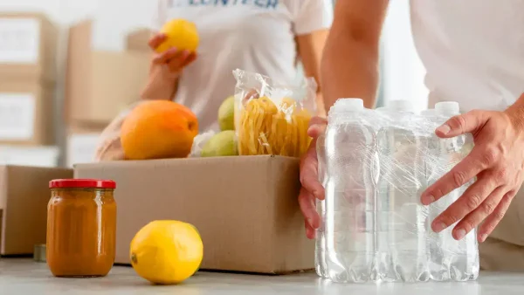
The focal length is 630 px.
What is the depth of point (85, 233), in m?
0.89
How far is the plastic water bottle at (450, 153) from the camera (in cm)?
90.1
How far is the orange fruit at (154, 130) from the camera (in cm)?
109.2
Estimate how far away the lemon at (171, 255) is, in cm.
83.4
